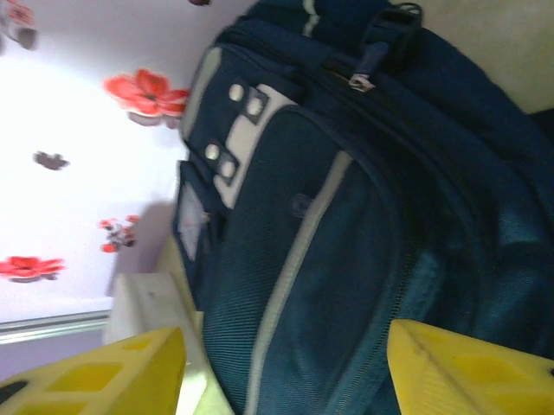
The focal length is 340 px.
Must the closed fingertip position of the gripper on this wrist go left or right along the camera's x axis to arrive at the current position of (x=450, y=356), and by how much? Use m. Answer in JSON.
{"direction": "right", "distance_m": 0.034}

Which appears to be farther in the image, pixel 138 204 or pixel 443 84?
pixel 138 204

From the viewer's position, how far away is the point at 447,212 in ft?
0.573

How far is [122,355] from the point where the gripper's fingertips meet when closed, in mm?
41

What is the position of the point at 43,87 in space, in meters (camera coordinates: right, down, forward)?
(-0.293, -0.150, 0.414)

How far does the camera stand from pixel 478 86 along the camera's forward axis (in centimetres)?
21.2

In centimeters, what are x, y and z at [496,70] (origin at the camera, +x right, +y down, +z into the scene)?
(14.9, -9.5, 22.9)

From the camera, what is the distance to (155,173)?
1.895ft

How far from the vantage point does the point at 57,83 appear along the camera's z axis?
416 mm

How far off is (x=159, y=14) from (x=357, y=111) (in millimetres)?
320

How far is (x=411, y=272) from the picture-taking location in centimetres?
15.9

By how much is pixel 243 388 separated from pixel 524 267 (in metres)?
0.200

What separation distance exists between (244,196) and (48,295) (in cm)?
66.2

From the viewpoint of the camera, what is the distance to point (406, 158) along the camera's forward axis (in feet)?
0.625

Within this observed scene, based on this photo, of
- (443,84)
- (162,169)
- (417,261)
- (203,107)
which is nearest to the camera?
(417,261)

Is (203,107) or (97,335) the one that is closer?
(203,107)

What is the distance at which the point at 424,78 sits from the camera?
0.745ft

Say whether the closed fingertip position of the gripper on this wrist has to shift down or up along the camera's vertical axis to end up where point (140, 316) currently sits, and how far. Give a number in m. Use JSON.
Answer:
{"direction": "down", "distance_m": 0.142}

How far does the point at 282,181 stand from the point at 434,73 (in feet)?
0.415

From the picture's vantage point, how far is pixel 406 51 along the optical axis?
0.230 m

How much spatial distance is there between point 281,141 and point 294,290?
100 millimetres

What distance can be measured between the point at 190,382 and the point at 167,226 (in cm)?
30.1

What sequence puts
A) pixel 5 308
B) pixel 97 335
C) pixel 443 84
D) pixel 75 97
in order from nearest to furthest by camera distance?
1. pixel 443 84
2. pixel 75 97
3. pixel 5 308
4. pixel 97 335

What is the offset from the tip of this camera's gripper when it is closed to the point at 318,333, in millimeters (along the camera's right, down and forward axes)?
(19, 32, 90)

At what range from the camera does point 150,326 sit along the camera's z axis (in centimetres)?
53.9

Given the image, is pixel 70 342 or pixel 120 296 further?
pixel 70 342

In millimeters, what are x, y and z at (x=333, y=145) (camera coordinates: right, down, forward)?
(31, -36, 195)
